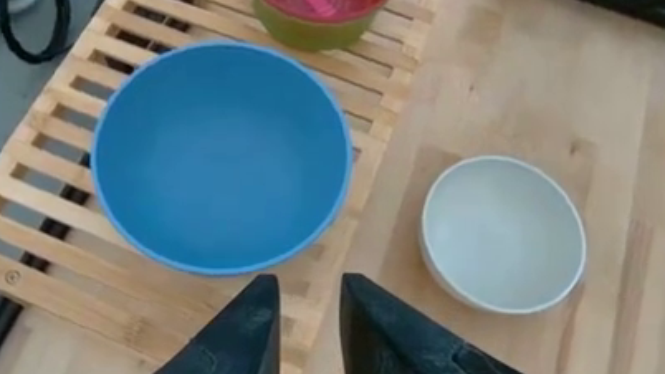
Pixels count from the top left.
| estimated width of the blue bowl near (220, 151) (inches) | 5.8 |
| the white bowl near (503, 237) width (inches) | 5.7 |
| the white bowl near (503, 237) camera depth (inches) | 20.9 |
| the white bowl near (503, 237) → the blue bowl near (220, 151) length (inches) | 12.7 |
